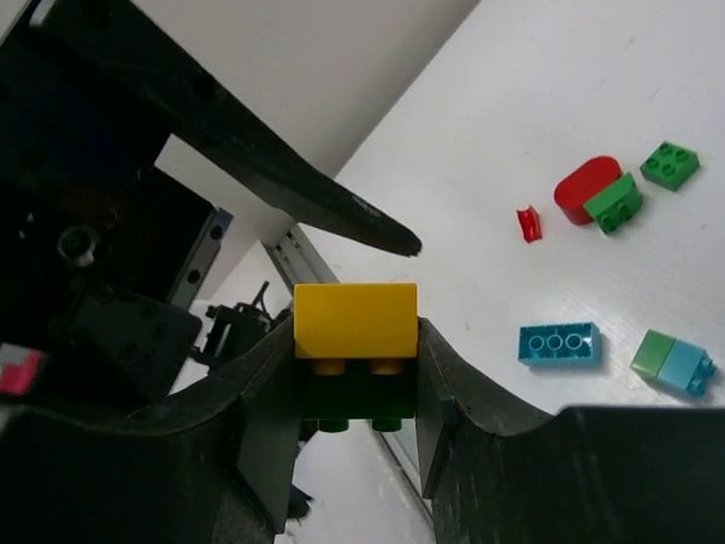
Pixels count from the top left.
Prompt: Which sits in front relative to the camera, point (675, 463) or point (281, 177)? Use a full sentence.
Response: Of the two, point (675, 463) and point (281, 177), the one nearest the camera is point (675, 463).

Prompt: In three-dimensional space, how far apart are point (658, 5) and point (443, 31)? In meters, please. Use a full sentence.
Response: As the crow flies, point (658, 5) to point (443, 31) is 0.358 meters.

Prompt: Estimate the distance from the camera to point (414, 352). In meters, please. Use a full sentence.
Response: The distance between the lens and point (414, 352) is 0.120 meters.

Prompt: Tell me the distance from the viewpoint to point (658, 5). In meters, please. Use a full sentence.
Response: Point (658, 5) appears at a camera distance of 0.494 meters.

Prompt: Which sits closer to the camera, point (378, 528) or point (149, 314), in this frame? Use a full sentence.
Response: Comparing how far point (378, 528) and point (149, 314) are from the camera, the nearer is point (149, 314).

